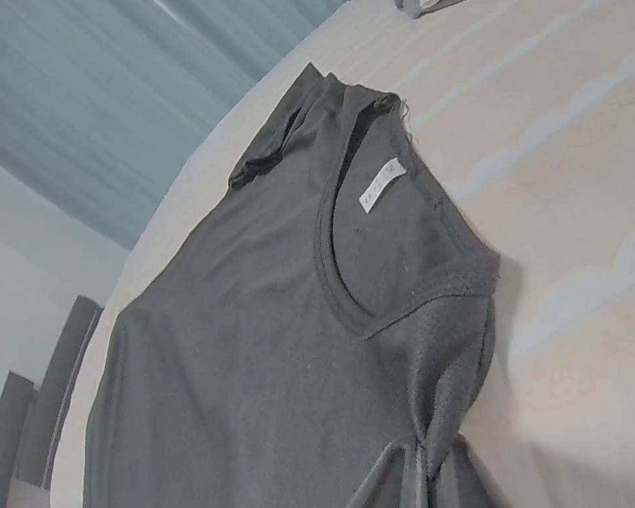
Let me know whether the spot at [227, 407] is farther from the camera than 3 inches. (yes/no)
yes
Compute the depth of the spot at [551, 407] in camera coordinates. I need it in inches. Just the number.
2.8
Give the depth of the spot at [276, 244] relative to the camera. I need it in inches. Just the number.
9.7
